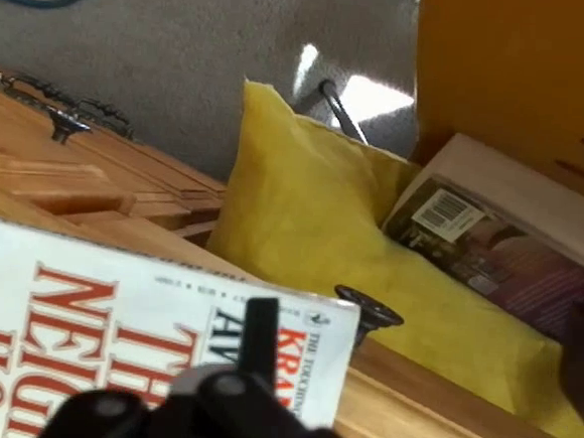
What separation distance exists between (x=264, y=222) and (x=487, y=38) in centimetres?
20.1

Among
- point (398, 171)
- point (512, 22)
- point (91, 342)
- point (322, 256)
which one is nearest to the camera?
point (91, 342)

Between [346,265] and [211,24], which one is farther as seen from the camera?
[211,24]

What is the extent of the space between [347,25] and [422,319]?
57.5cm

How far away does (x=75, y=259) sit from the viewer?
0.194 meters

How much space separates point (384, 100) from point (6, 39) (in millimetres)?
512

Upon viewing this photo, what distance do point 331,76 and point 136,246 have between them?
71.0 cm

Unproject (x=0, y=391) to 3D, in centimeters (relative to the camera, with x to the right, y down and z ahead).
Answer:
(-7.9, 4.7, 19.7)

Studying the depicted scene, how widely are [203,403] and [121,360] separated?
85 mm

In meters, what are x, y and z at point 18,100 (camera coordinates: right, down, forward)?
(-0.228, -0.099, 0.620)

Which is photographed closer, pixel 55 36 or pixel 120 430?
pixel 120 430

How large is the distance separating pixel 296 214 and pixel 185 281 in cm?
27.4

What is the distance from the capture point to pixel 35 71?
3.280 feet

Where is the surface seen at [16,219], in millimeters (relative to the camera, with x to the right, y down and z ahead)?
(-84, 0, 224)

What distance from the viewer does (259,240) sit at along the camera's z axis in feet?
1.512

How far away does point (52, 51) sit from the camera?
3.272ft

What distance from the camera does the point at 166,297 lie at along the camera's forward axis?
0.192 m

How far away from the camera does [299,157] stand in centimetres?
47.8

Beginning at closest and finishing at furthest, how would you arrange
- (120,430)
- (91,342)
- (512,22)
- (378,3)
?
1. (120,430)
2. (91,342)
3. (512,22)
4. (378,3)

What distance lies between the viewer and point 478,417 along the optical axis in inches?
11.21

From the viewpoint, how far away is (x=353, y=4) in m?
0.951

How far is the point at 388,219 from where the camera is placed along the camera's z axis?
492 millimetres

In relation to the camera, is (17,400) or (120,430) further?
(17,400)
